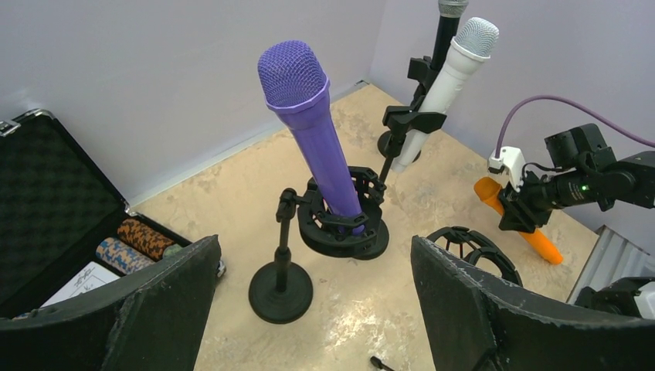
Hey, which is nearer the camera, point x=255, y=144 or point x=101, y=348? Reply in plain English.
Answer: That would be point x=101, y=348.
I need to know which is nearer the camera, point x=381, y=42 or point x=408, y=281. Reply in plain English.
Answer: Point x=408, y=281, by the look of it.
Which object has the greater depth, point x=598, y=169 or point x=488, y=354? Reply in plain English.
Answer: Point x=598, y=169, by depth.
Not the pixel distance, the real one: how far is point x=101, y=348 from point x=488, y=354? Reply in plain English.
Answer: I get 8.6 cm.
Estimate the distance from the camera to point x=286, y=243. Reply in plain English.
Answer: 44.5 cm or so.
How far is point x=286, y=243 away from point x=255, y=144? Reply in plain English.
Answer: Just about 41.1 cm.
How far would I have to move to get from point x=381, y=42 to point x=598, y=169 in a straight line? Reply in plain English.
Answer: Just about 66.7 cm.
